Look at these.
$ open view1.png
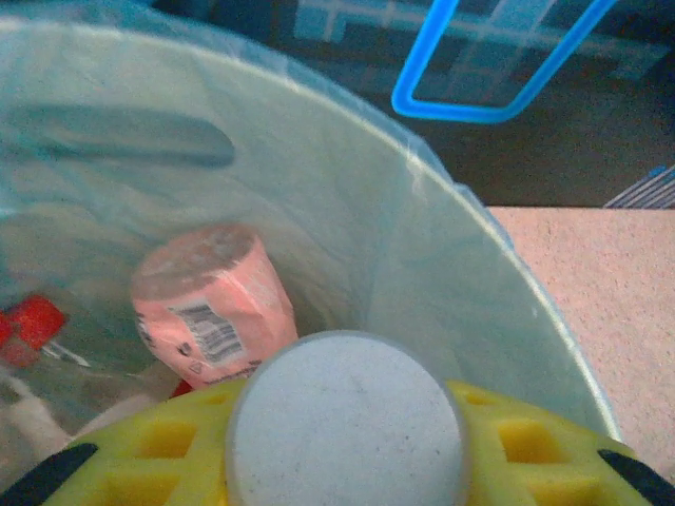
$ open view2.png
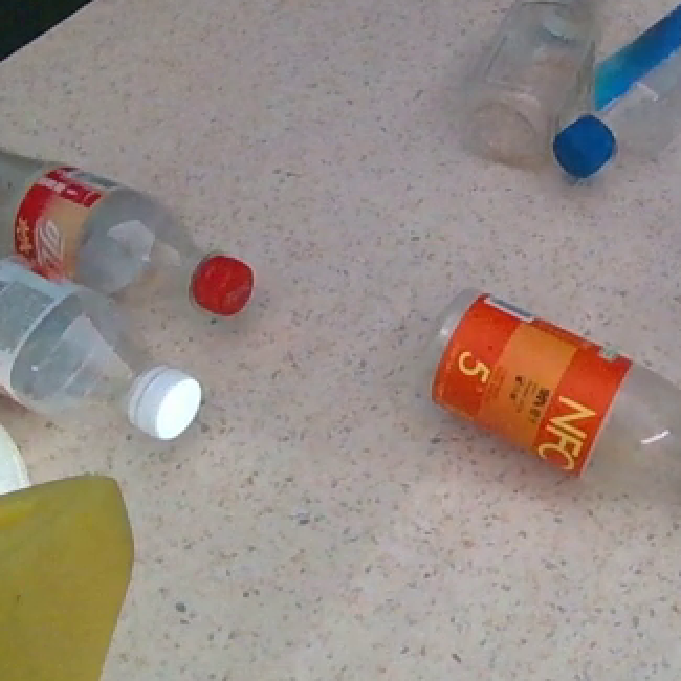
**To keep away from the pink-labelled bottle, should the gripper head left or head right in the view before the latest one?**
right

